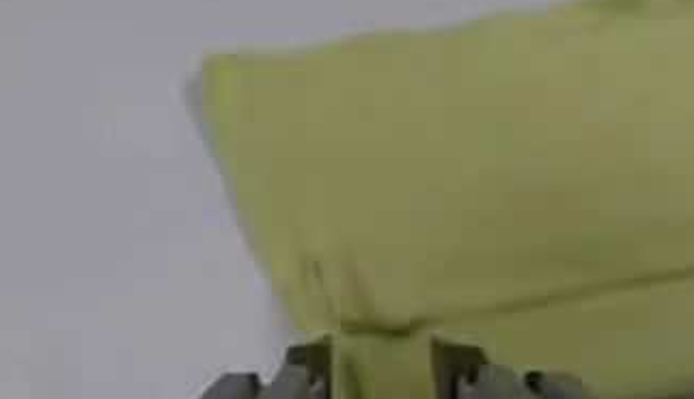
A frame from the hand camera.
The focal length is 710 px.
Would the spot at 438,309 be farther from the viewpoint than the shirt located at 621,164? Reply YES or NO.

NO

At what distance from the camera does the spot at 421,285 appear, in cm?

about 29.7 centimetres

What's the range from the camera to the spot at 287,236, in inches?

about 12.7 inches

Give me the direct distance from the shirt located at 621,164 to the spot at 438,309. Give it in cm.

about 13.7 centimetres

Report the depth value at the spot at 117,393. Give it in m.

about 0.266 metres

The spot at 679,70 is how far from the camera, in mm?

about 425 millimetres

